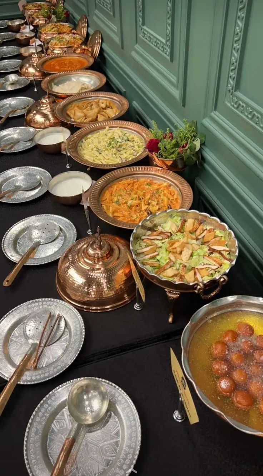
60 cm of clearance, enough for the copper chafing dish at (x=180, y=285)?
(A) Yes (B) No
Answer:
A
20 cm of clearance, enough for the steam table dish at (x=185, y=252)?
(A) Yes (B) No
Answer:
B
20 cm of clearance, enough for the hammered copper lid at (x=97, y=273)?
(A) No (B) Yes
Answer:
A
